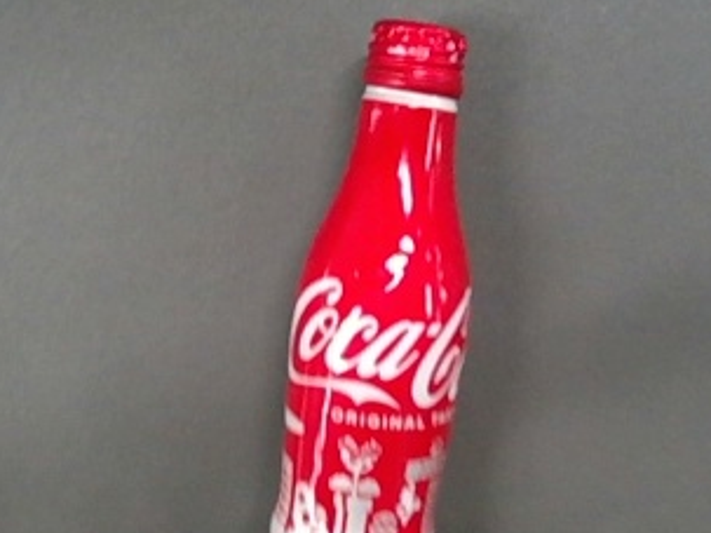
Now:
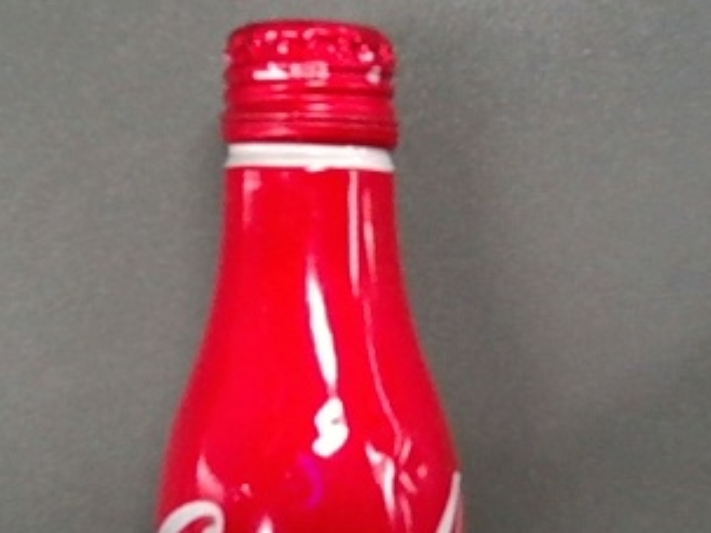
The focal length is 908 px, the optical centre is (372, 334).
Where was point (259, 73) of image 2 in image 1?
[390, 49]
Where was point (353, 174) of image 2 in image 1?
[434, 112]
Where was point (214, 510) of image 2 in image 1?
[337, 283]
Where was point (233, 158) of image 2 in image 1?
[367, 94]
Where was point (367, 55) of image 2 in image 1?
[451, 45]
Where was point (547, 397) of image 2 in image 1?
[531, 261]
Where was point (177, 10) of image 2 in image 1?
out of view
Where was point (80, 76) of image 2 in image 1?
[275, 27]
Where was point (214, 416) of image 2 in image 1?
[342, 234]
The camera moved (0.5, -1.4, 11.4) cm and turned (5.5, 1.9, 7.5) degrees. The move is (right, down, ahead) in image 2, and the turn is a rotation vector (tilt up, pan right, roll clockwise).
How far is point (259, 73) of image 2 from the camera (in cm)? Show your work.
In image 1: (390, 49)
Lens distortion: small
Corrected for the turn = (390, 49) rotated by (-5.5, -1.9, -7.5) degrees = (329, 144)
Shift in y = 144 − 73 = 71 px
Pixels from centre = 144 − 334 = -190 px
Depth = (focal length × move down − pixels from centre × move ahead) ÷ shift = (908 × (-1.4) − (-190) × 11.4) ÷ 71 = (-1271.2 − (-2166)) ÷ 71 = 894.8 ÷ 71 = 12.6 cm
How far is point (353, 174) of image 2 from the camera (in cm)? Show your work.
In image 1: (434, 112)
Lens distortion: small
Corrected for the turn = (434, 112) rotated by (-5.5, -1.9, -7.5) degrees = (380, 198)
Shift in x = 380 − 353 = 27 px
Pixels from centre = 380 − 372 = 8 px
Depth = (focal length × move right − pixels from centre × move ahead) ÷ shift = (908 × 0.5 − 8 × 11.4) ÷ 27 = (454 − 91.2) ÷ 27 = 362.8 ÷ 27 = 13.4 cm
